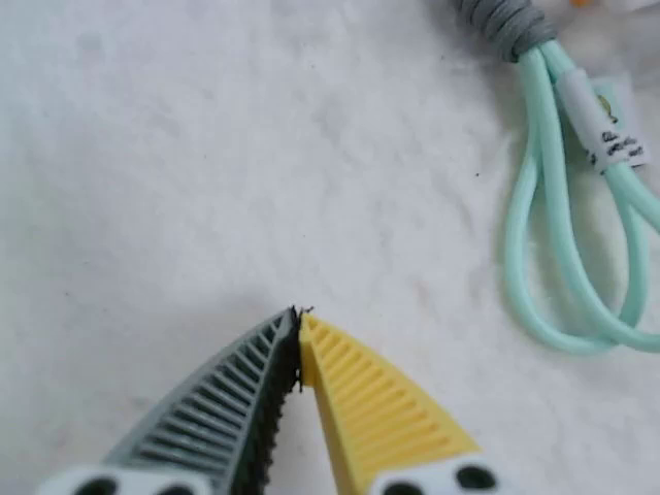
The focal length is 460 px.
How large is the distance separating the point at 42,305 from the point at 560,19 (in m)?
0.196

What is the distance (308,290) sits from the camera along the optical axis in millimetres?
149

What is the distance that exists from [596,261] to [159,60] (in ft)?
0.523

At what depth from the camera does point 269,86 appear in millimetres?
162

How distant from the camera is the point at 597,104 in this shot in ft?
0.461

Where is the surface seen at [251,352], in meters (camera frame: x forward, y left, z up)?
(0.112, 0.019, -0.025)

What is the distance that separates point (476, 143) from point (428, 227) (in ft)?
0.102

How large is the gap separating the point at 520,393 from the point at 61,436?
0.473ft

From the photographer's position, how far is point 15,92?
17.0cm

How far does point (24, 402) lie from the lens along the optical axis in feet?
0.494

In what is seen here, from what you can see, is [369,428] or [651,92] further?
[651,92]

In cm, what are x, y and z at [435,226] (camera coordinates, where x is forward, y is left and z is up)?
(14.7, -3.3, 0.7)

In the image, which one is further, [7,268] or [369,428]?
[7,268]

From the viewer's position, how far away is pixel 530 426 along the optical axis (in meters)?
0.135

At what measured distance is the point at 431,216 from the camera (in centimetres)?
14.8

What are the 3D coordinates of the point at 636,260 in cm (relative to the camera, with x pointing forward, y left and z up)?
(13.6, -8.9, -0.4)

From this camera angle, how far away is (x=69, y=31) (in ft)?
0.561

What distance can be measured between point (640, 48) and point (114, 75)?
176 mm

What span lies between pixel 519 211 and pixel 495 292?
2.5 centimetres

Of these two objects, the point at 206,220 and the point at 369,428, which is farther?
the point at 206,220

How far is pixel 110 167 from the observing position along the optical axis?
0.536 ft
